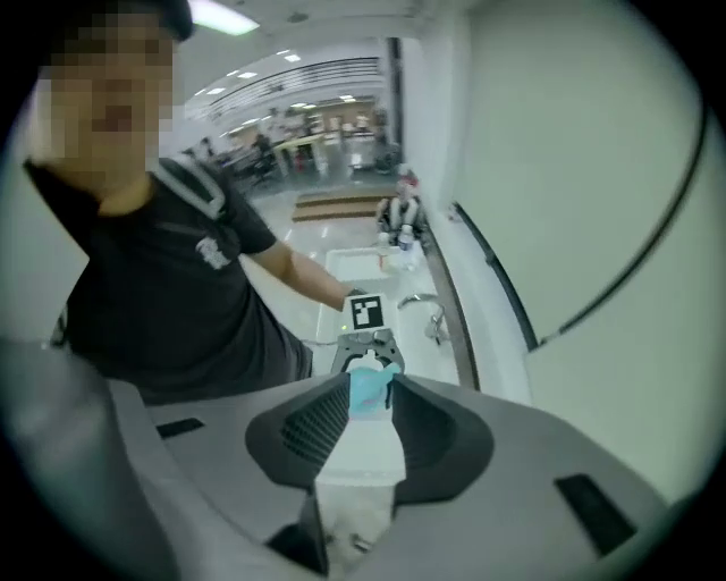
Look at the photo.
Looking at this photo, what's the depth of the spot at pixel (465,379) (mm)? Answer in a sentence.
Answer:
The spot at pixel (465,379) sits 1166 millimeters from the camera.
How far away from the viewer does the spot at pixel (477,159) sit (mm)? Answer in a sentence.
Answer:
The distance from the camera to the spot at pixel (477,159) comes out to 1214 millimeters.
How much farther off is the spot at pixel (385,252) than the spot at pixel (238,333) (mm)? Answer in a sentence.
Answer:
How much farther the spot at pixel (385,252) is than the spot at pixel (238,333) from the camera: 532 millimeters.
